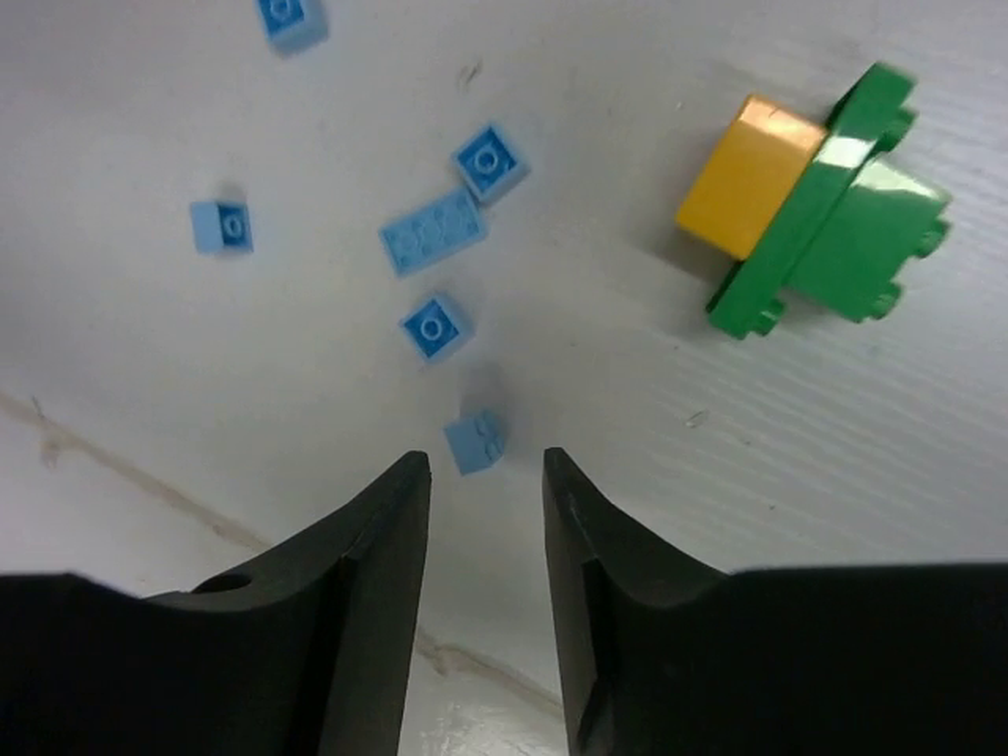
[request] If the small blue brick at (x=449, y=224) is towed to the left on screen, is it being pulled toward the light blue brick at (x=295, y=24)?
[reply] yes
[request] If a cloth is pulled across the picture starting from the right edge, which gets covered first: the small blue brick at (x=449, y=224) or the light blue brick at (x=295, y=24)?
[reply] the small blue brick
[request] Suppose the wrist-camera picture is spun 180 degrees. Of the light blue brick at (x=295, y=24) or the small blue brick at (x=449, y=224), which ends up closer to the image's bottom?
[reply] the light blue brick
